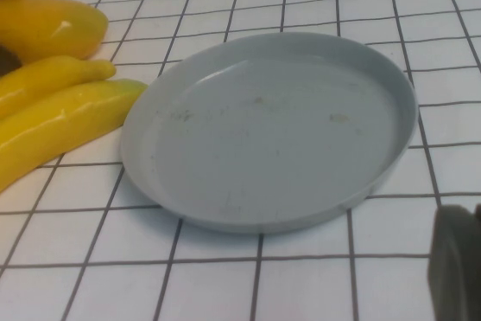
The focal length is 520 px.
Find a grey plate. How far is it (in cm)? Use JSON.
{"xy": [268, 133], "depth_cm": 33.8}
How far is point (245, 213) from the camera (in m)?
0.29
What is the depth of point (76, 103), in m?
0.34
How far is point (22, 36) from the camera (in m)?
0.41
